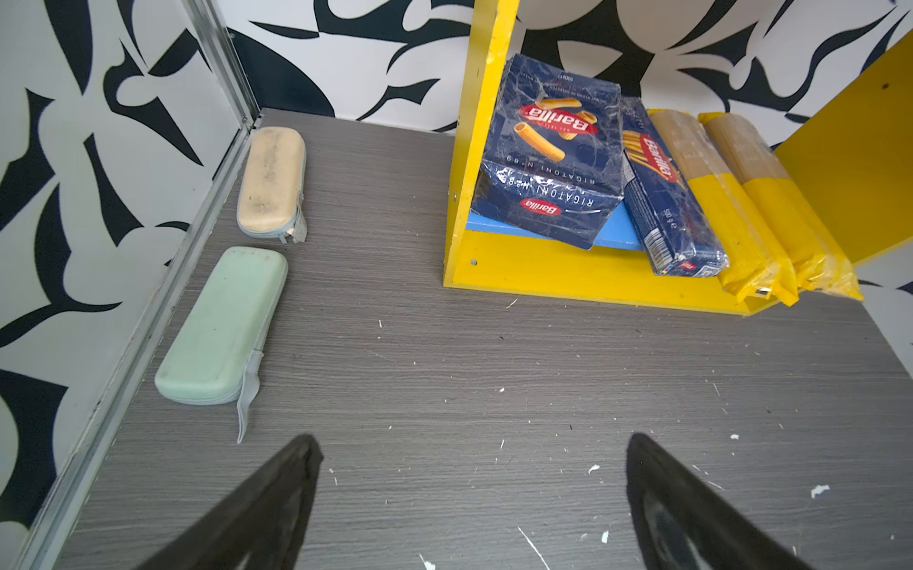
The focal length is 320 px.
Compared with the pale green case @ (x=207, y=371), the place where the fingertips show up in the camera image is lower.
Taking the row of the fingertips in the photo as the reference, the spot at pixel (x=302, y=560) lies below it.
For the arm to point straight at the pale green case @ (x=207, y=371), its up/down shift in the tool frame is 0.140 meters down.
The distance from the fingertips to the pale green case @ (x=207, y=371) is 0.352 meters.
